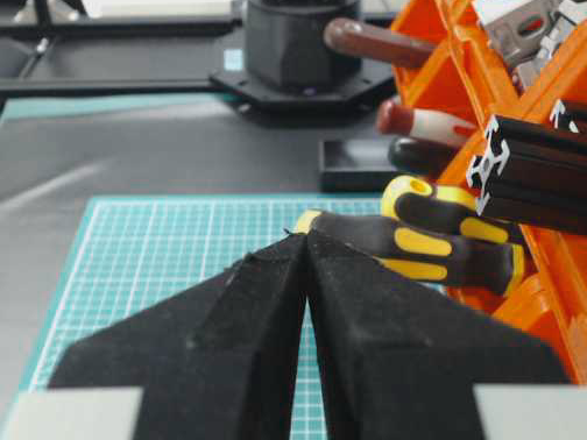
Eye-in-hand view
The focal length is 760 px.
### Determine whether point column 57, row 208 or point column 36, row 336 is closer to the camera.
point column 36, row 336

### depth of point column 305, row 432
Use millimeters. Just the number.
442

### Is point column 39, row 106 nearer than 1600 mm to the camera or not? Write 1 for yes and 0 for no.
1

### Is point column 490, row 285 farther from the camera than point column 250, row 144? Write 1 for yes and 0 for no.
0

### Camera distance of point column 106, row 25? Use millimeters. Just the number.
879

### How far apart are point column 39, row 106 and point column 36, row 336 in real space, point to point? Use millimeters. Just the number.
313

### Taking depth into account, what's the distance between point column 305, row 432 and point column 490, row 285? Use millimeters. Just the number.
189

